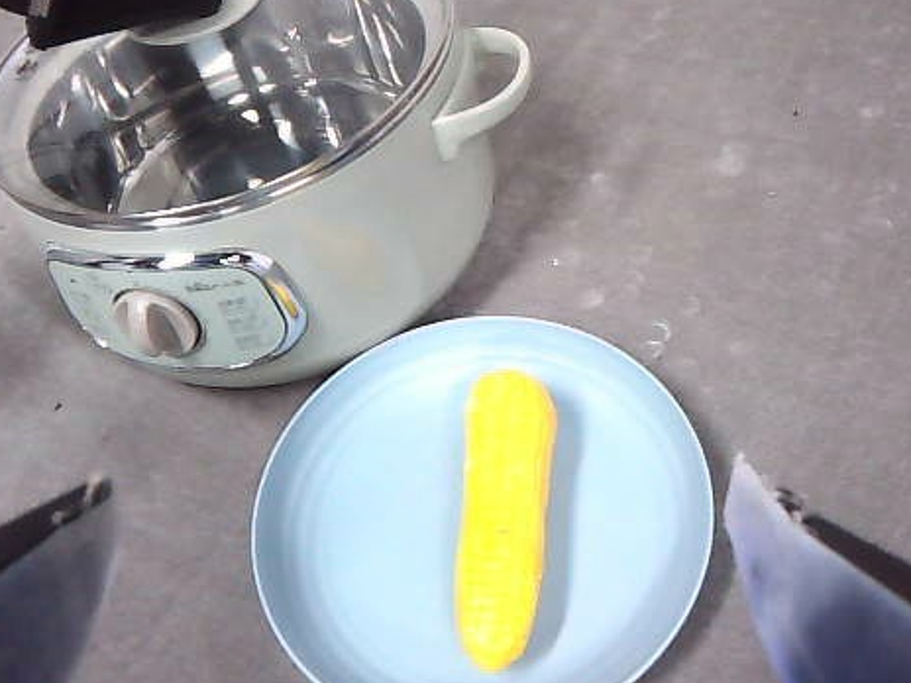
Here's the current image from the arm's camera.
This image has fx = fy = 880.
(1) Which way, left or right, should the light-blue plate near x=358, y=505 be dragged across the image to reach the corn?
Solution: Right
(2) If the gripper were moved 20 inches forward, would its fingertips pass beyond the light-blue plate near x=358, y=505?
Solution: Yes
